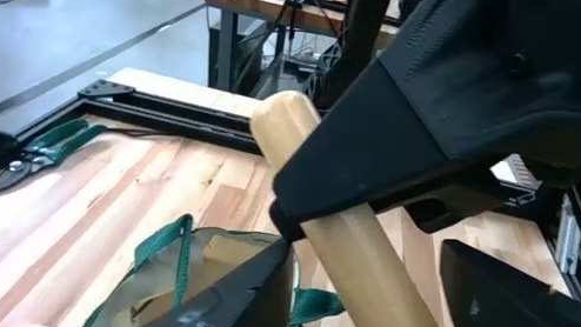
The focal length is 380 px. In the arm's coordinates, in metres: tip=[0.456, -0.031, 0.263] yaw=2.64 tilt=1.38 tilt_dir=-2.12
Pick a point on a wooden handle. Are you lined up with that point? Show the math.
Wooden handle: at (389, 312)
Spot straight below the gripper: (367, 263)
Offset right in the image ≈ 0.001 m
Offset up in the image ≈ -0.025 m
Image right, in the arm's axes = (cos(yaw), sin(yaw)) = (cos(2.64), sin(2.64)) = (-0.877, 0.481)
Image up, in the arm's axes = (-sin(yaw), cos(yaw)) = (-0.481, -0.877)
Move = offset right × image right + offset up × image up = 0.001 × (-0.877, 0.481) + (-0.025) × (-0.481, -0.877) = (0.011, 0.022) m
New position = tip + move = (0.456, -0.031) + (0.011, 0.022) = (0.467, -0.009) m
Distance to move = √(0.011² + 0.022²) = 0.025 m
Lined up (within 0.02 m)? 0.025 ≥ 0.02, so no
